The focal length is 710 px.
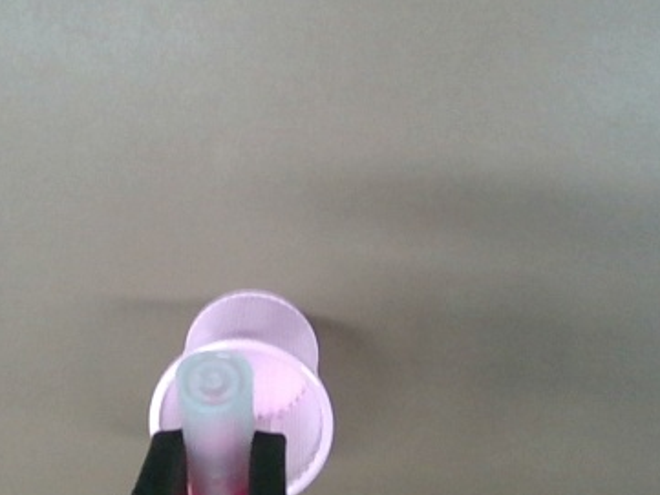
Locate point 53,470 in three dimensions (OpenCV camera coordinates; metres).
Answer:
(-0.180, 0.145, 0.446)

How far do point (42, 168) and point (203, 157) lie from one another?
97 mm

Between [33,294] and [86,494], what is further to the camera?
[86,494]

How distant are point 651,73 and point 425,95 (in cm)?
12.8

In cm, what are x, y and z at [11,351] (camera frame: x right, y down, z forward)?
(-20.0, 6.6, 42.8)

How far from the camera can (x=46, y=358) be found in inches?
16.97

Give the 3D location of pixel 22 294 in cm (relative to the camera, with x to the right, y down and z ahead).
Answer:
(-19.0, 2.9, 42.2)

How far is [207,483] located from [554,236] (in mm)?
329

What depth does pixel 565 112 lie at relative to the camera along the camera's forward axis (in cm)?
41.8

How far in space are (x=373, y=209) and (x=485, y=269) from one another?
77mm

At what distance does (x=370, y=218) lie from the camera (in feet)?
1.392

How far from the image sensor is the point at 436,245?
0.430 m

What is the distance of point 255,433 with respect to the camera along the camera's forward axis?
0.159 meters

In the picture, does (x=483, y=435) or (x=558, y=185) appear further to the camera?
(x=483, y=435)

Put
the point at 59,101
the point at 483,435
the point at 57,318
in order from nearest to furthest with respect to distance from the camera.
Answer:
the point at 59,101 < the point at 57,318 < the point at 483,435

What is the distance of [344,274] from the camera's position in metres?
0.431

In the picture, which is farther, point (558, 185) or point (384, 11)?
point (558, 185)

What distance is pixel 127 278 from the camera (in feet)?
1.389

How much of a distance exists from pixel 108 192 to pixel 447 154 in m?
0.200

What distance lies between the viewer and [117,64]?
39.7cm

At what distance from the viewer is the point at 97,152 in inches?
16.01

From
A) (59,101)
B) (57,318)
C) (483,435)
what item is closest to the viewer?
(59,101)

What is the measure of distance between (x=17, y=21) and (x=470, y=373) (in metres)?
0.342
